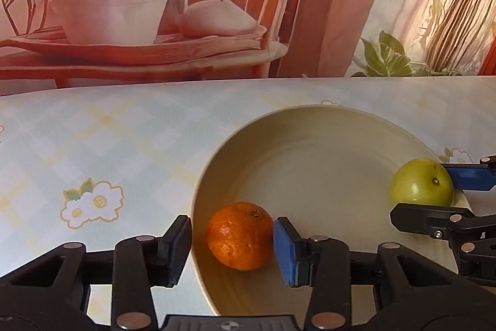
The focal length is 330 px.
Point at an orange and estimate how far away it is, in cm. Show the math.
Position in the image: (240, 230)
Opposite edges: (239, 269), (240, 202)
Size in pixels = √((240 - 239)² + (269 - 202)²) = 67 px
Physical size ≈ 3.5 cm
Depth = focal length · physical size / size in pixels = 330 · 3.5 / 67 = 17.2 cm
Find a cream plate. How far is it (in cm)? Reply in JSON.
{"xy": [319, 166], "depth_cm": 23.2}
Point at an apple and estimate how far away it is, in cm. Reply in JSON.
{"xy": [422, 180], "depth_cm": 18.4}
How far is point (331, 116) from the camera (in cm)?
24.2
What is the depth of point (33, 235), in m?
0.186
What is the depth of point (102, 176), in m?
0.222
